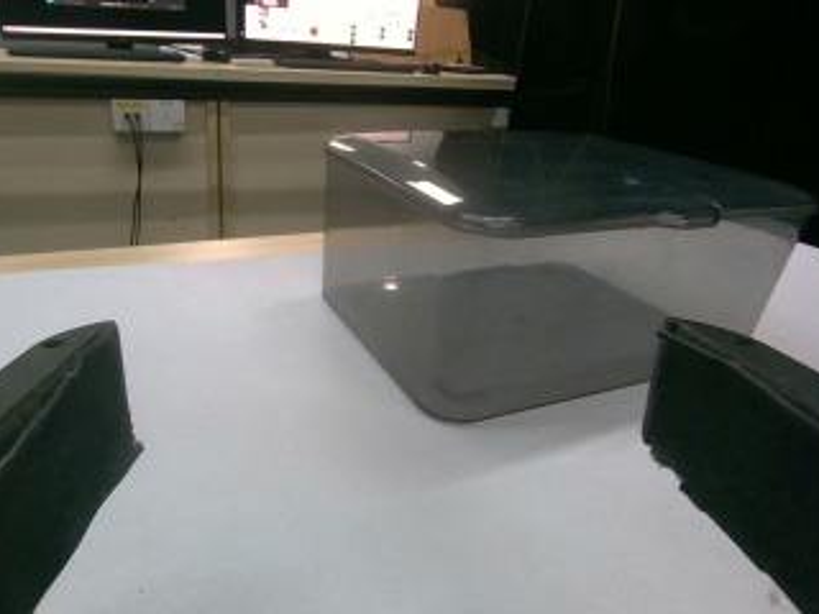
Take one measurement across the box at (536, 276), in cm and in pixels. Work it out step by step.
Real span ≈ 25.7 cm
Edges: (323, 276), (779, 276)
Span in the image = 779 - 323 = 456 px
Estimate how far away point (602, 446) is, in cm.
25.5
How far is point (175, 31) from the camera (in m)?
1.606
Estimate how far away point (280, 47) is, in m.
1.713
